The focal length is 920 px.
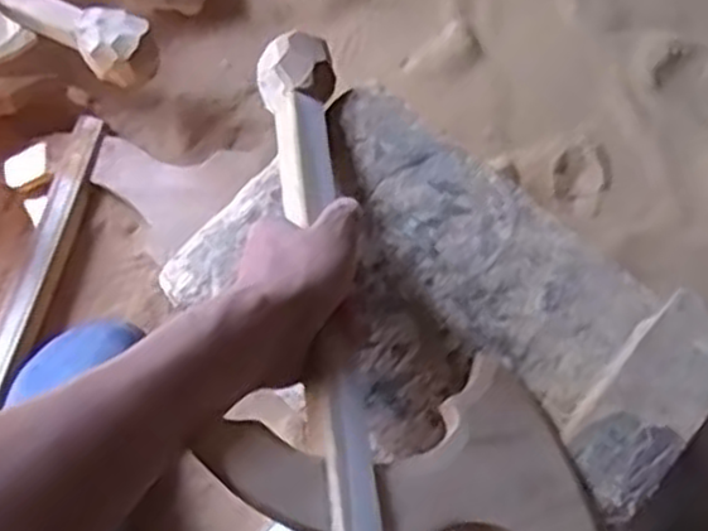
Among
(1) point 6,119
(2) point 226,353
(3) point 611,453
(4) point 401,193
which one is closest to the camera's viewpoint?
(2) point 226,353

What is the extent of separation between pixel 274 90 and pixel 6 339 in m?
0.301

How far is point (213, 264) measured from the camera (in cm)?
60.8

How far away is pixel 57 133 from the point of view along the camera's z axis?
81.1 centimetres

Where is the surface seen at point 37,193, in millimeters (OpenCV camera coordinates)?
(-269, -61, 792)

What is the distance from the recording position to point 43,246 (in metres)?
0.755

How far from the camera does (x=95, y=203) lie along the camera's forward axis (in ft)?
2.554

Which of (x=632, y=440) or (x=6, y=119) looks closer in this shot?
(x=632, y=440)

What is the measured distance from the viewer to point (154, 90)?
0.810 meters

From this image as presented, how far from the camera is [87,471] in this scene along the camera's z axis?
1.234 feet

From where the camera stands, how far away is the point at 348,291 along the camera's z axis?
498mm

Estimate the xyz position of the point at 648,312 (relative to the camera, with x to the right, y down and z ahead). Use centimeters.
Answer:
(18.9, 3.0, 58.4)

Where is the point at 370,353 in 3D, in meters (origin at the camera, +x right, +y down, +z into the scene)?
(0.011, 0.057, 0.589)

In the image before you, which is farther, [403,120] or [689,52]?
[689,52]

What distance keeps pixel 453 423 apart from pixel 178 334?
17.3 cm

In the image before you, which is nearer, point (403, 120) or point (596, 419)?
point (596, 419)

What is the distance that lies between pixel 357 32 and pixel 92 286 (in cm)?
32.0

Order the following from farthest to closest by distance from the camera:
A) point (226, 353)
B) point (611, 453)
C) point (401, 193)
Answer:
point (401, 193) → point (611, 453) → point (226, 353)

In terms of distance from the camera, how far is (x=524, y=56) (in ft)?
2.670

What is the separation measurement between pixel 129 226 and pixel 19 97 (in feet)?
0.471

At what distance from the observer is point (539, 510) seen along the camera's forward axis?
0.509m

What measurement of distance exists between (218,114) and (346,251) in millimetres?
358

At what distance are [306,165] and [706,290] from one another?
0.378 m
